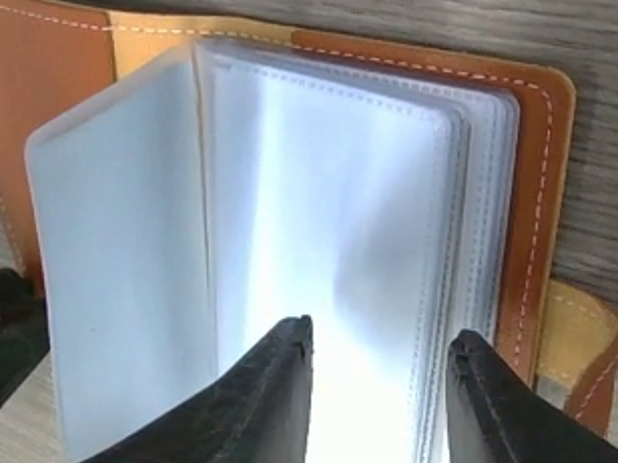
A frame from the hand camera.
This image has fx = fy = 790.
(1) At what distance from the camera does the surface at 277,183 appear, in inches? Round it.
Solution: 6in
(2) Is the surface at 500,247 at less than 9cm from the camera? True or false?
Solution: false
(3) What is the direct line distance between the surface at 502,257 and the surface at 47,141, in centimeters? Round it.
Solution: 9cm
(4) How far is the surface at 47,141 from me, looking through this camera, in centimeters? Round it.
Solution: 14cm
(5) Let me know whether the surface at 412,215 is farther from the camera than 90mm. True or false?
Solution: true
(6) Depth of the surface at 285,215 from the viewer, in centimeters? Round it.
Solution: 16cm
